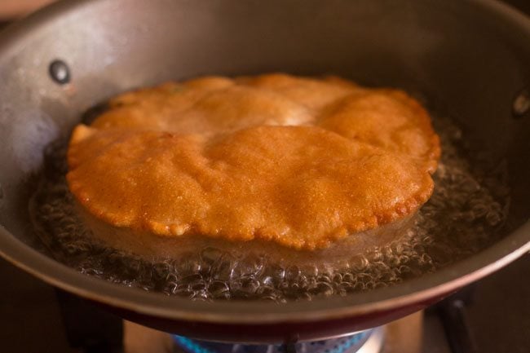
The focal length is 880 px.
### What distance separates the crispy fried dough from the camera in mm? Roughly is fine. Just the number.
324

